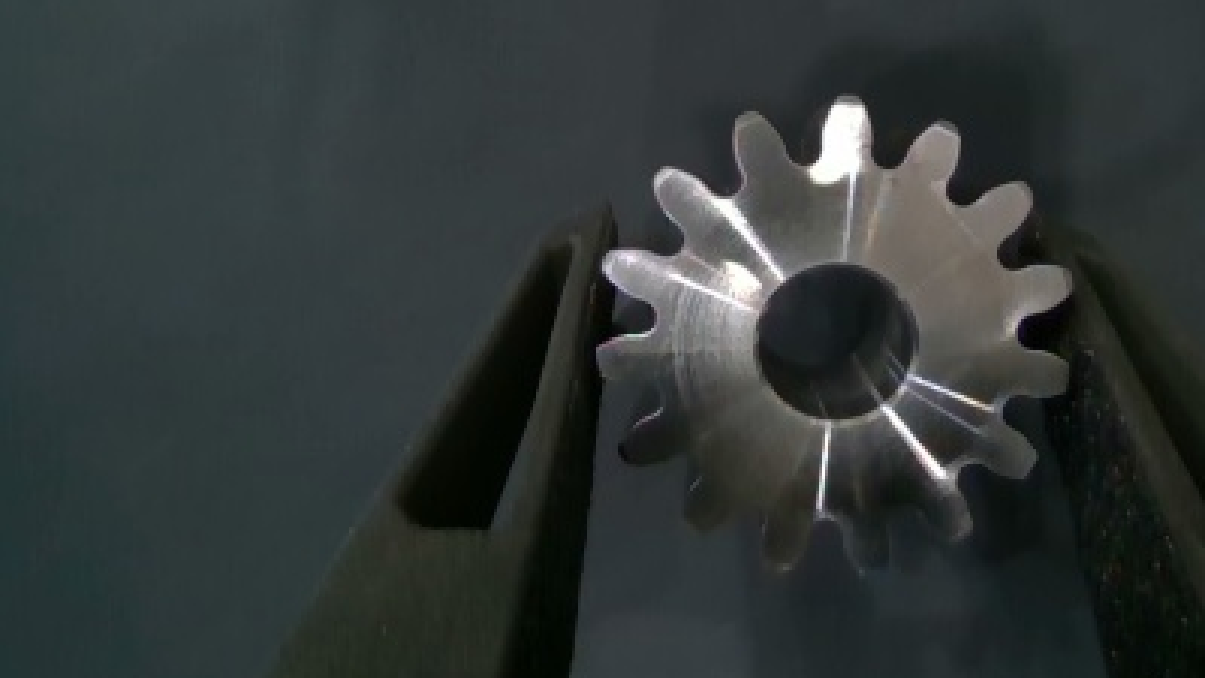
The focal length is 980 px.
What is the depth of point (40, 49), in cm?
17.6
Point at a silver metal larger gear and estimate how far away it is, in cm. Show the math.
Position in the image: (832, 360)
Edges: (828, 518), (841, 99)
Size in the image = sqrt((841 - 828)**2 + (518 - 99)**2) = 419 px
True size ~ 4.3 cm
Depth = focal length * true size / size in the image = 980 * 4.3 / 419 = 10.1 cm
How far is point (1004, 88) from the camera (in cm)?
16.2
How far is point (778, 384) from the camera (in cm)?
10.1
